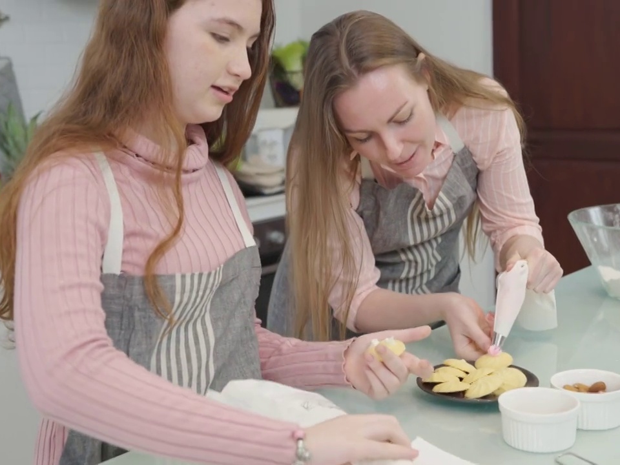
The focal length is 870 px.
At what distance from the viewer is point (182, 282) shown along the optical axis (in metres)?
1.19

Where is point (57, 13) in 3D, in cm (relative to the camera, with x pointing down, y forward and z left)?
(-80, 320, 93)

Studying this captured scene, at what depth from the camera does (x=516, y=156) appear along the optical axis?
6.02 feet

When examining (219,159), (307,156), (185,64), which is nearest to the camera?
(185,64)

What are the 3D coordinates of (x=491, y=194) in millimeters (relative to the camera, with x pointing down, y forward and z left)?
(-82, 1848, -386)

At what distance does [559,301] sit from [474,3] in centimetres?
234

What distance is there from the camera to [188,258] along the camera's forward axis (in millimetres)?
1215

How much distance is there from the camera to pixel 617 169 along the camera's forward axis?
3639mm

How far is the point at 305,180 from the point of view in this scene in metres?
1.67

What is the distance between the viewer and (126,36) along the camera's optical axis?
3.71 ft

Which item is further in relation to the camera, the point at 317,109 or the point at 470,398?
the point at 317,109

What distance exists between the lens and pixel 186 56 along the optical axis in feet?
3.74

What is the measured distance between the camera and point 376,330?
5.49ft

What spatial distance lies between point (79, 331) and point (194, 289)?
310 mm

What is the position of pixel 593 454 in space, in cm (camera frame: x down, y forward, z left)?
(26, 103, -34)

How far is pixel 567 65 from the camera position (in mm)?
3712

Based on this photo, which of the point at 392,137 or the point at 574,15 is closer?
the point at 392,137

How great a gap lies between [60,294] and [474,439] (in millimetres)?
539

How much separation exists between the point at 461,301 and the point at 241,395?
53 centimetres

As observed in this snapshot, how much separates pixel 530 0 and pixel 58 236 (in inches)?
126

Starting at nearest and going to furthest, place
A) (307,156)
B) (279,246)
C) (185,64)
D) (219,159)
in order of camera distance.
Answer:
1. (185,64)
2. (219,159)
3. (307,156)
4. (279,246)

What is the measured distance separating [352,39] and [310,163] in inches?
9.5

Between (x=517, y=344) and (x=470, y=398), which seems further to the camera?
(x=517, y=344)
